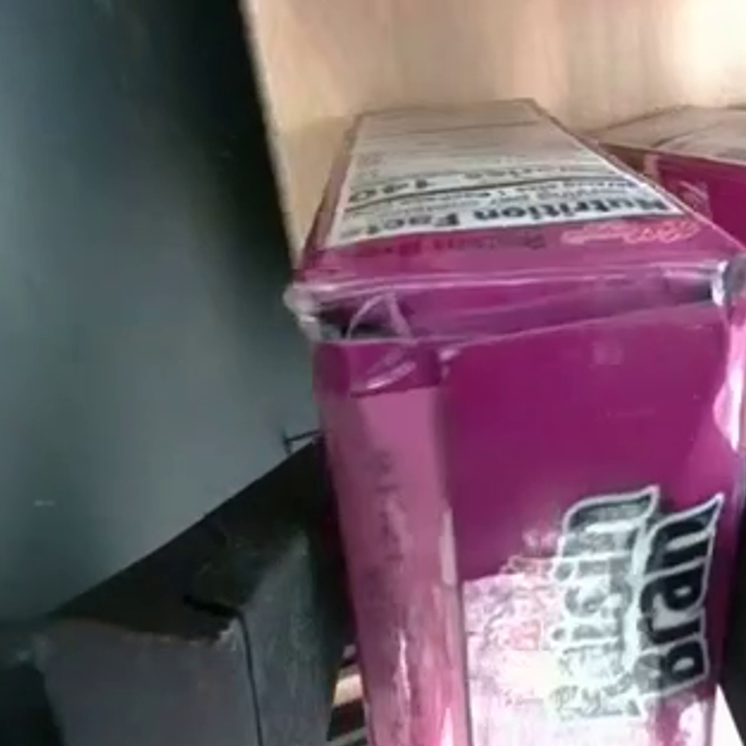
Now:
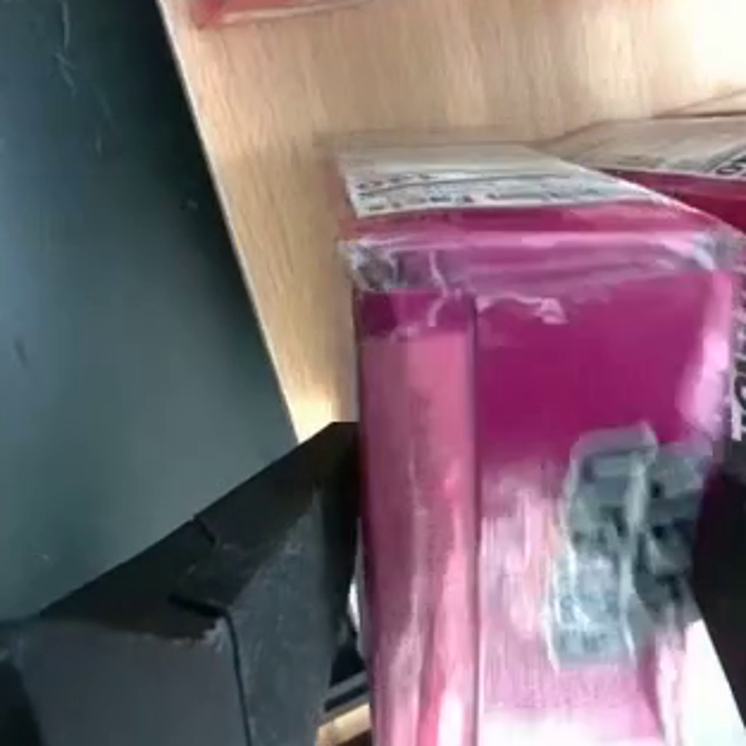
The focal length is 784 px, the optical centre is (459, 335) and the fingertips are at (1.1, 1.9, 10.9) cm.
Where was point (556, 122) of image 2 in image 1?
[634, 101]
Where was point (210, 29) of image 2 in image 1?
out of view
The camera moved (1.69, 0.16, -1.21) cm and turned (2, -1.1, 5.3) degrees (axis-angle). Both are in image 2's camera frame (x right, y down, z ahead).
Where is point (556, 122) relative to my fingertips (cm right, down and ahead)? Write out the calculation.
Same point in image 1: (634, 101)
Lens distortion: small
With the camera's turn undone = (634, 101) rotated by (-2, 1.1, -5.3) degrees = (627, 114)
Parallax in x = 627 - 556 = 71 px
Pixels from centre = 627 - 459 = 168 px
Depth = (focal length × move right - pixels from centre × move ahead) / parallax = (784 × 1.69 - 168 × (-1.21)) / 71 = (1324.96 - (-203.28)) / 71 = 1528.24 / 71 = 21.5 cm
Right of the camera = (x - centre x) × depth / focal length = (556 - 459) × 21.5 / 784 = 2.7 cm
Down from the camera = (y - centre y) × depth / focal length = (122 - 335) × 21.5 / 784 = -5.8 cm
Offset = (right, down, depth) - fingertips = (2.7, -5.8, 21.5) - (1.1, 1.9, 10.9) = (1.6, -7.7, 10.6) cm
Between the fingers? no
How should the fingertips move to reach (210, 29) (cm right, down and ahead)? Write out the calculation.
Same point in image 1: out of view, so can't triangulate
Depth ≈ 17.4 cm
Right of the camera = (x - centre x) × depth / focal length = (210 - 459) × 17.4 / 784 = -5.5 cm
Down from the camera = (y - centre y) × depth / focal length = (29 - 335) × 17.4 / 784 = -6.8 cm
Offset = (right, down, depth) - fingertips = (-5.5, -6.8, 17.4) - (1.1, 1.9, 10.9) = (-6.6, -8.7, 6.5) cm
Between the fingers? no
